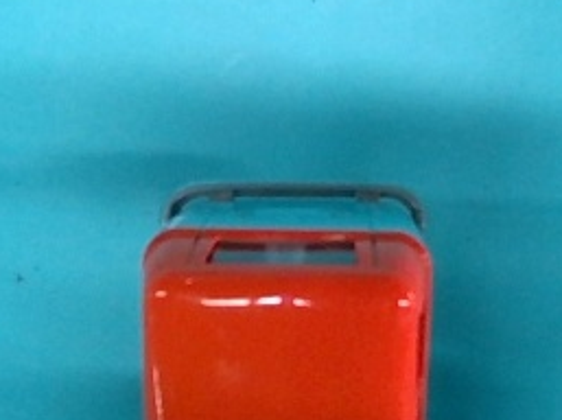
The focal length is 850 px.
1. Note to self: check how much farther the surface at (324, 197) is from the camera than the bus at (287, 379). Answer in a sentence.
From the viewpoint, the surface at (324, 197) is farther than the bus at (287, 379) by approximately 5.2 cm.
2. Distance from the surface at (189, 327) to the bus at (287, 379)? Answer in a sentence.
Between the bus at (287, 379) and the surface at (189, 327), the distance is 1.7 cm.
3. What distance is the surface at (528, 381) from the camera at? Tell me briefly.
The camera depth at the surface at (528, 381) is 21.8 cm.
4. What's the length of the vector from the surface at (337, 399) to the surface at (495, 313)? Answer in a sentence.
The segment joining the surface at (337, 399) and the surface at (495, 313) has a length of 9.6 cm.
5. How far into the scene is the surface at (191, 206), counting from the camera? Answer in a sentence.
Seen from the camera, the surface at (191, 206) lies at a depth of 16.0 cm.
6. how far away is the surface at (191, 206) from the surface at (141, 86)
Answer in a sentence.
Measured in 3D, the distance from the surface at (141, 86) to the surface at (191, 206) is 5.1 cm.
